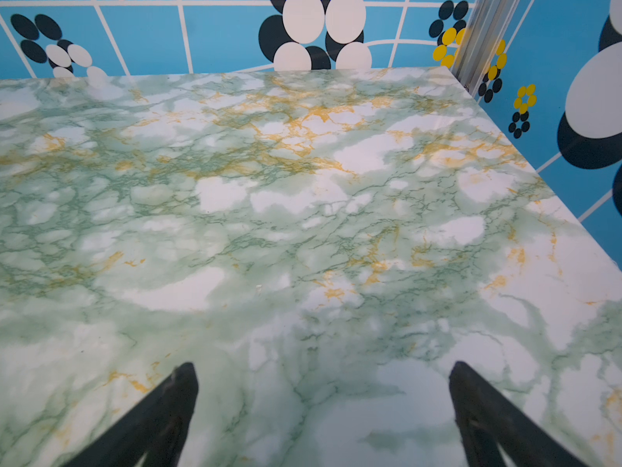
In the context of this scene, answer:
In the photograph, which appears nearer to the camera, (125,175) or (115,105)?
(125,175)

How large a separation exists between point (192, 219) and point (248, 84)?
0.22 metres

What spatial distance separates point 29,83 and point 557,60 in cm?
63.6

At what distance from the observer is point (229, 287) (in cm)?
18.2

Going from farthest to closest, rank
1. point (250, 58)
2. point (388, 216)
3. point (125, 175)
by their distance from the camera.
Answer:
point (250, 58) > point (125, 175) > point (388, 216)

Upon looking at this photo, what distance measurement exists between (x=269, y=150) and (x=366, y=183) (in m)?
0.10

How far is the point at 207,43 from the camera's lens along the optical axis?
352 millimetres

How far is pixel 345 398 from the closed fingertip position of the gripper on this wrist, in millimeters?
63

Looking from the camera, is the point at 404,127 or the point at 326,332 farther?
the point at 404,127

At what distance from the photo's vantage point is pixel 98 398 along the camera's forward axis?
5.68 inches

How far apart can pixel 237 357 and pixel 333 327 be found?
0.199 ft

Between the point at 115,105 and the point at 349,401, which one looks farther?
the point at 115,105

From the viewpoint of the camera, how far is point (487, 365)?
156mm

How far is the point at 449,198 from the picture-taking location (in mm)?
235

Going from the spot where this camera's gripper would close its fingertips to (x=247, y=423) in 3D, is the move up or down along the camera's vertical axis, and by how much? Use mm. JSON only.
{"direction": "down", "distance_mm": 44}

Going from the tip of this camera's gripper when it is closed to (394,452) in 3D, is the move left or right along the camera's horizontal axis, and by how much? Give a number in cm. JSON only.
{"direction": "right", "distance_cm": 3.9}

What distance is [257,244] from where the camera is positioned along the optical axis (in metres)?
0.20

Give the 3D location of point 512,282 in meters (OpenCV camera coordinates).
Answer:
(0.147, 0.033, 0.188)

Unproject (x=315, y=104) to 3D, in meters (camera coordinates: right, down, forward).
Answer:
(0.006, -0.149, 0.320)

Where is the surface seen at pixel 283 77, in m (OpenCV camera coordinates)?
(-0.037, -0.203, 0.360)

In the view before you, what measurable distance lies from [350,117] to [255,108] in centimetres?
11.3

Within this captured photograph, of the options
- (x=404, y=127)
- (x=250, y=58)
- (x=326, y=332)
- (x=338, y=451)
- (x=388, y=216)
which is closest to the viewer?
(x=338, y=451)

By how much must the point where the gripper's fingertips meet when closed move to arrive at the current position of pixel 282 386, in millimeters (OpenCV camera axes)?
(-18, 31, 52)

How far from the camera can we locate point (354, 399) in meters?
0.14

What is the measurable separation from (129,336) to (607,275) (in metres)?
0.34

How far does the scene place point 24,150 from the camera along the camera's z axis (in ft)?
0.84

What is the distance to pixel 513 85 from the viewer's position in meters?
0.35
